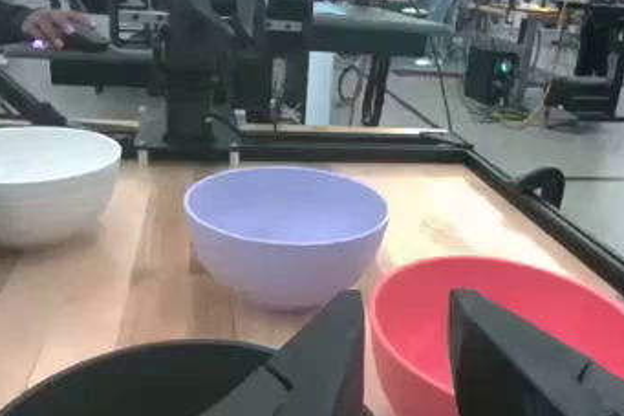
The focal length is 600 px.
<question>Tell me how much farther the gripper must advance to line up with the lavender bowl near (286, 224).</question>
<answer>~36.8 cm.</answer>
<question>How far does the TCP still need to travel forward to reach the level of the red bowl near (568, 308)?</question>
<answer>~22.1 cm.</answer>
